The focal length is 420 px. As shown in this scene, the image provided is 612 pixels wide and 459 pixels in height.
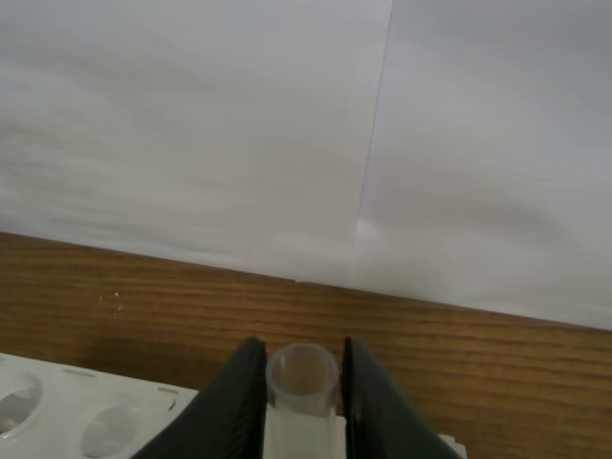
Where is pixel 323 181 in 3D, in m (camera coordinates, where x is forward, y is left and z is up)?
(0.229, -0.009, 0.026)

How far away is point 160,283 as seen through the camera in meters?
0.287

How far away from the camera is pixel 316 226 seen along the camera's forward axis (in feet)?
0.827

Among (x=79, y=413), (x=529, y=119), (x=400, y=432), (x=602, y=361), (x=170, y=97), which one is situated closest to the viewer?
(x=400, y=432)

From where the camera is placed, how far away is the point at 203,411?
71 mm

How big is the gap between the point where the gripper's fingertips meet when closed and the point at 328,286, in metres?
0.189

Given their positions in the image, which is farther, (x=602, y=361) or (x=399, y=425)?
(x=602, y=361)

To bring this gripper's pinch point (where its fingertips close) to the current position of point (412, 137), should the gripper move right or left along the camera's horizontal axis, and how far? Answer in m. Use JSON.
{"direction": "right", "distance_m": 0.052}

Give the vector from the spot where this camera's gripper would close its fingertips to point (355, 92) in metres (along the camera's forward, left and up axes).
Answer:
(0.092, -0.023, 0.094)

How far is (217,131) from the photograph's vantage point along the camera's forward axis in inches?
8.65

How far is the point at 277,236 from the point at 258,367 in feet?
0.578

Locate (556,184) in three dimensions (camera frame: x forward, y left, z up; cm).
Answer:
(20.6, -12.3, 2.2)

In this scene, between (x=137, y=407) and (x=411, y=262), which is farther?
(x=411, y=262)

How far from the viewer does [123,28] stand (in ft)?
0.628

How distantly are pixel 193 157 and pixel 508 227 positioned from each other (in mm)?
179

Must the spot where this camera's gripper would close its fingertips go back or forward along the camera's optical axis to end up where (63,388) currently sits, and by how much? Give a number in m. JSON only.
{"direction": "forward", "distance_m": 0.035}

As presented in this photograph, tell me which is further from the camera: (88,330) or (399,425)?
(88,330)

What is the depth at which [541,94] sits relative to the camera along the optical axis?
0.178 metres

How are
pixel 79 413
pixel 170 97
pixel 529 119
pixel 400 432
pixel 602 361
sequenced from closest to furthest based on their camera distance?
pixel 400 432, pixel 79 413, pixel 529 119, pixel 170 97, pixel 602 361

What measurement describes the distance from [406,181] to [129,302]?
0.193 metres

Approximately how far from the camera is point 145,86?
210mm

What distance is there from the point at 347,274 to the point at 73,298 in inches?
7.23

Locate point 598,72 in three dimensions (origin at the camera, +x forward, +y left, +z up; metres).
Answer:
(0.169, -0.119, 0.064)

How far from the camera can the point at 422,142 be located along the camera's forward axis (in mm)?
202

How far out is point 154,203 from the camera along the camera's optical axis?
27.0 cm

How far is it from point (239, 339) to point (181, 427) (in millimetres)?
191

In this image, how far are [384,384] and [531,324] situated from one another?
0.234 metres
